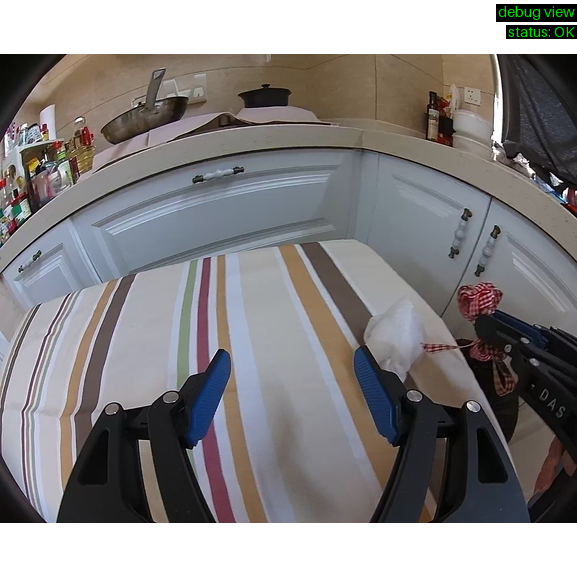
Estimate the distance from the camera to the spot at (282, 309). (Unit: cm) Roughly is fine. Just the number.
22
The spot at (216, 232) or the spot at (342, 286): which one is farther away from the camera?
spot at (216, 232)
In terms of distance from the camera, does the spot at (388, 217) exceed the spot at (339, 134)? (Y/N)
Y
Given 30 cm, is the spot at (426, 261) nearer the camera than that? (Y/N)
N
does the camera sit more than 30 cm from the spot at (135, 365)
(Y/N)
N
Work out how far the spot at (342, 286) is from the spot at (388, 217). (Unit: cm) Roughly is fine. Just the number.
44
